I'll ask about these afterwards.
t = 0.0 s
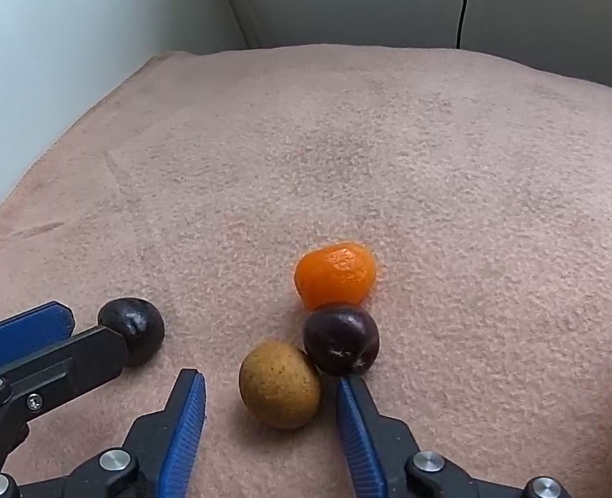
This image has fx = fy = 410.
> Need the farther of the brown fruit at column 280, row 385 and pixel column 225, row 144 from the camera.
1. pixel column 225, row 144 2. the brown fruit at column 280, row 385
1
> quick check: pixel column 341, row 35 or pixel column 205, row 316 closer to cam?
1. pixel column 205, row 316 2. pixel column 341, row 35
1
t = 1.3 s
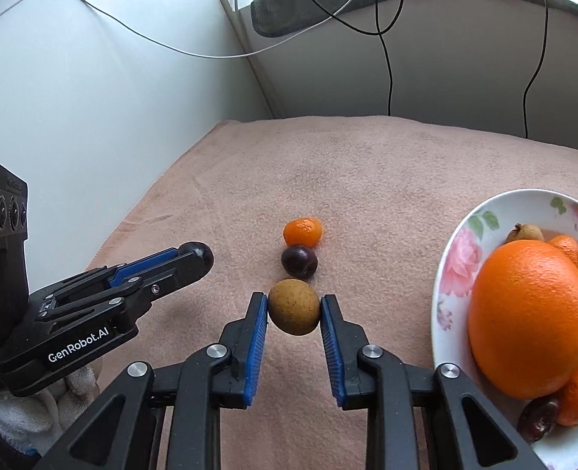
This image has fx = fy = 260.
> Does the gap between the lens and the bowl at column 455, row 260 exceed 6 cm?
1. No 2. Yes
2
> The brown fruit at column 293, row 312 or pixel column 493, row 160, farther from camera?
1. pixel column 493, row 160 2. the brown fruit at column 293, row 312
1
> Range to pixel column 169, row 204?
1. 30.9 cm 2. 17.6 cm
1
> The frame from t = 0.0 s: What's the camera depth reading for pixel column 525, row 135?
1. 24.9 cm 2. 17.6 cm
2
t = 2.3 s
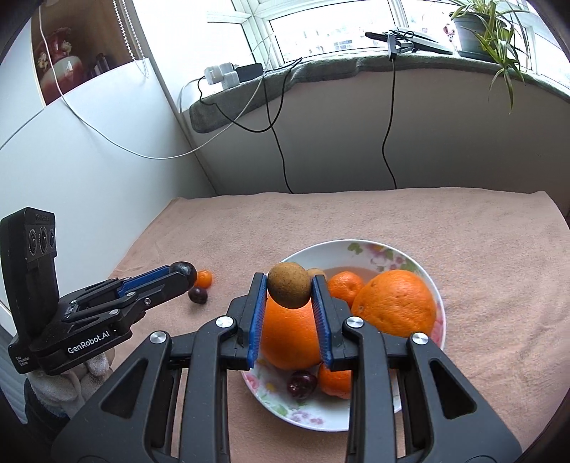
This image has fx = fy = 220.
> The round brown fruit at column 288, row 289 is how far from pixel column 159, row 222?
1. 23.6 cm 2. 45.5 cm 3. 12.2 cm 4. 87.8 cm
2
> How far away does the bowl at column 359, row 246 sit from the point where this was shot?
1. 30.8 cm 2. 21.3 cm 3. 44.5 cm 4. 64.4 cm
2
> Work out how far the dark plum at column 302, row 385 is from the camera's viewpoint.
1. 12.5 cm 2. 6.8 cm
1
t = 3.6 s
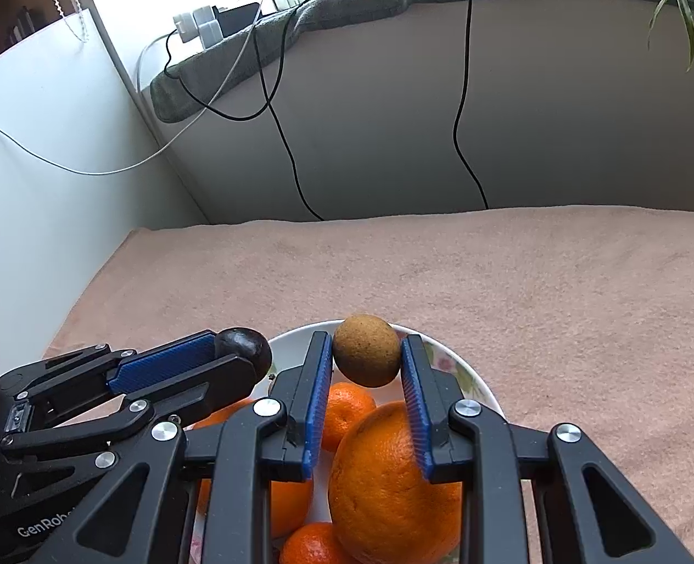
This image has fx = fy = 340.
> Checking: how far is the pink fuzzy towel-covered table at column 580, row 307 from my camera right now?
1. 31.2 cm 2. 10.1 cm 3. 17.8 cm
3
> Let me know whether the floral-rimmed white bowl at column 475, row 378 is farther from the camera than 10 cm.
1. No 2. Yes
2
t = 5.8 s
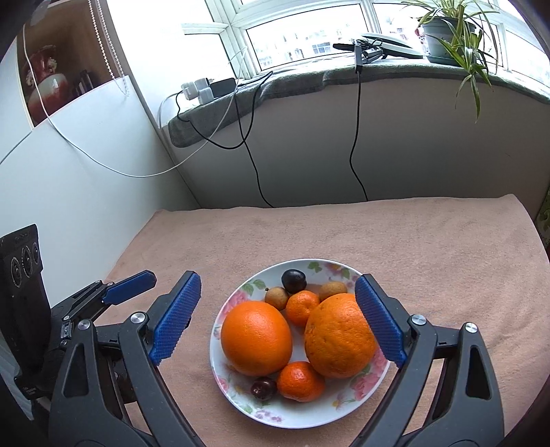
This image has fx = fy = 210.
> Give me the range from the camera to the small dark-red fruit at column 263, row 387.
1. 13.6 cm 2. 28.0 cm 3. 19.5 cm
1
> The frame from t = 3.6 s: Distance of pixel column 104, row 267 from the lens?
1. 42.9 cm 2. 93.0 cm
1
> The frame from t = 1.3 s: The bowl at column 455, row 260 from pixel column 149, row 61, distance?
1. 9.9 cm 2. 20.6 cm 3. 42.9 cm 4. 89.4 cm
3
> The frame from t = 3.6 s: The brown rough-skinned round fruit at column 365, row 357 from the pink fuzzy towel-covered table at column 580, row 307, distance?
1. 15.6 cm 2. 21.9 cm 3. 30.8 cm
1
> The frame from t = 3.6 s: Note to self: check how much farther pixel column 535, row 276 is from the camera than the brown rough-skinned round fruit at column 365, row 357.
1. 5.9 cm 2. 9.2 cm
2
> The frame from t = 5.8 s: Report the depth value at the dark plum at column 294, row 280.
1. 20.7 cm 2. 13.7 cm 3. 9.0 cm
1
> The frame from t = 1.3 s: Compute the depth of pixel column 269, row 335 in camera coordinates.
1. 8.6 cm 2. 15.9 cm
2
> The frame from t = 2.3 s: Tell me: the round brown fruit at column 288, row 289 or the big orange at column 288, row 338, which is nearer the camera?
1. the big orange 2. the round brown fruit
2
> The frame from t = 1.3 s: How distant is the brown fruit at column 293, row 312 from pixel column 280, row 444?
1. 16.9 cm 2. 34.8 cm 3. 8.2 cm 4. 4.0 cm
3
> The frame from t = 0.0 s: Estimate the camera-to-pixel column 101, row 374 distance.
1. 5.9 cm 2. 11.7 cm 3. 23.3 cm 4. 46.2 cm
2
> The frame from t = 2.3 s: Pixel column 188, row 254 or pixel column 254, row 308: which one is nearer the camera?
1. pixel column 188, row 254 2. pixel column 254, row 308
2
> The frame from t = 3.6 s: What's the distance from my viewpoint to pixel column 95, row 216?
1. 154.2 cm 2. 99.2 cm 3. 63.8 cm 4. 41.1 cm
4
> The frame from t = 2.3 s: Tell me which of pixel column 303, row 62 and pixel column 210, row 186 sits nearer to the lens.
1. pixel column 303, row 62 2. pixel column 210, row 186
1
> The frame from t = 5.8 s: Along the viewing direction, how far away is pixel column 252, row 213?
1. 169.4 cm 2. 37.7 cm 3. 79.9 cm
2
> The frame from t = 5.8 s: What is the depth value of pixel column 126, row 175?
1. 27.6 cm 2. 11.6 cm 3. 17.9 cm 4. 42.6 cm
4
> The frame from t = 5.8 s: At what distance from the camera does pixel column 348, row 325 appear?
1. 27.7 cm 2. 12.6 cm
2
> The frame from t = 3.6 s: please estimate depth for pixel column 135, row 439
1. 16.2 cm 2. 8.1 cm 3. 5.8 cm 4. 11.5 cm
2
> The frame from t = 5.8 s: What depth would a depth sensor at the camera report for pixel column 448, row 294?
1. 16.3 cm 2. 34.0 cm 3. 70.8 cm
1
